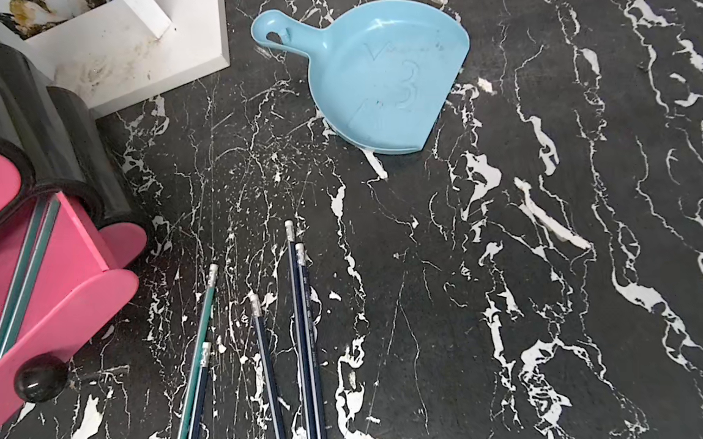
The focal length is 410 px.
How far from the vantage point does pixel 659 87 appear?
31.9 centimetres

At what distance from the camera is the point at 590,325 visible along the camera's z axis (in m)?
0.28

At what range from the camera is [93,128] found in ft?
1.40

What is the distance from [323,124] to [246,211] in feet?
0.35

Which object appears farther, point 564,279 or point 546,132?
point 546,132

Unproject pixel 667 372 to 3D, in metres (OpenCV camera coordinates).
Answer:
(0.206, 0.093, 0.253)

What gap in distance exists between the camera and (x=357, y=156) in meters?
0.38

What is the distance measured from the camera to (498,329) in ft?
0.96

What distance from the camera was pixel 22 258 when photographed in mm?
341

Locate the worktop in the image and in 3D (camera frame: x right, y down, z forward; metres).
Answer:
[625,253], at (0.197, 0.023, 0.285)

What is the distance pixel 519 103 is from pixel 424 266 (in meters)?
0.15

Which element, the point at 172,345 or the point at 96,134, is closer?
the point at 172,345

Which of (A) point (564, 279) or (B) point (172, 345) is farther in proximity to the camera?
(B) point (172, 345)

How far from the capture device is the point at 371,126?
0.38 metres

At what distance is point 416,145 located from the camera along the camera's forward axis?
36.0 centimetres

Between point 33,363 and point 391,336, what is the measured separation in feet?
0.82

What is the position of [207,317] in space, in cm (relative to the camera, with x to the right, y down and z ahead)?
(-12.5, 8.1, 36.2)

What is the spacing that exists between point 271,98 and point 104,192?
17.4 cm
